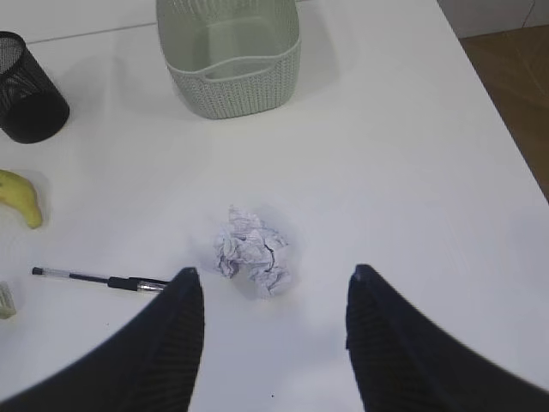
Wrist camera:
the waste paper at pixel <250, 249> left-right relation to gripper: Left
gripper advance needed to reach the waste paper at pixel <250, 249>: 22.2 cm
